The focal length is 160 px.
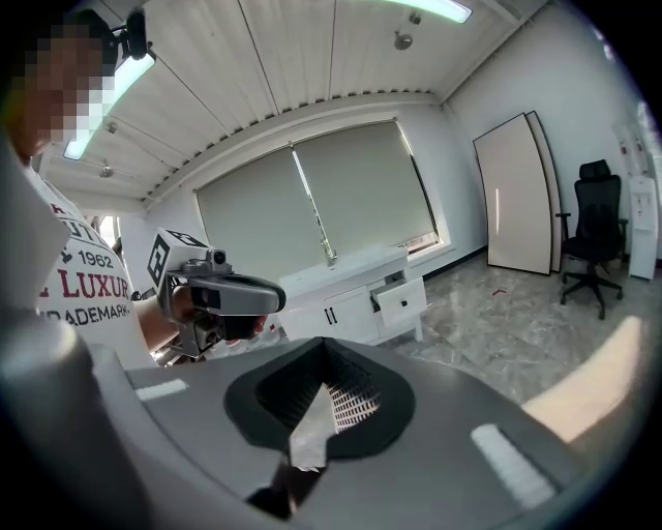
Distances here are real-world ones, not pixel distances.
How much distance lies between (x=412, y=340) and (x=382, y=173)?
223.4cm

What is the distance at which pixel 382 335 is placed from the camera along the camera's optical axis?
1.11 m

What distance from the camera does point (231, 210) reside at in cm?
210.2

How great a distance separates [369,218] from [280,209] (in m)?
1.30

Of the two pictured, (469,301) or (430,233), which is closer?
(469,301)

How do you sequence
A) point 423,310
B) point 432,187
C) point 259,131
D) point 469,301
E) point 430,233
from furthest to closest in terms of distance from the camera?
point 430,233, point 432,187, point 259,131, point 469,301, point 423,310

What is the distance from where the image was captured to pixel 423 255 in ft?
6.92

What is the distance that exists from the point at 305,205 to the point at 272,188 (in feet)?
1.82

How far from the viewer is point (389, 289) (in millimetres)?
1081

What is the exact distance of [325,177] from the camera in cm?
210.3

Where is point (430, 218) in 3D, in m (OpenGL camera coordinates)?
(1.665, 0.701, -2.266)

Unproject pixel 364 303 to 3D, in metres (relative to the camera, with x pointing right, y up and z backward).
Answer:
(0.250, -0.300, -1.075)

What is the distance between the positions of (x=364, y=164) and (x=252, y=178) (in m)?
1.69

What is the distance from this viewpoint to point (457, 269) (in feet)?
6.61

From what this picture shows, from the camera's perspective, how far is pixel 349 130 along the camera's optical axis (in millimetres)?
2006

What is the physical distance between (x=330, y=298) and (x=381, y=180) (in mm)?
1992

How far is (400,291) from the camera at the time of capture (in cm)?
84.6

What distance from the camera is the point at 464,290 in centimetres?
148.6

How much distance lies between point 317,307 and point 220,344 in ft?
6.21

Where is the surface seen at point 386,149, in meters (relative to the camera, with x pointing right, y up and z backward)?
(0.894, 1.760, -2.075)

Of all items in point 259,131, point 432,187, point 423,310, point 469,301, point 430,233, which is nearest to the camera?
point 423,310

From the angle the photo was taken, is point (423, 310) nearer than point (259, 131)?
Yes
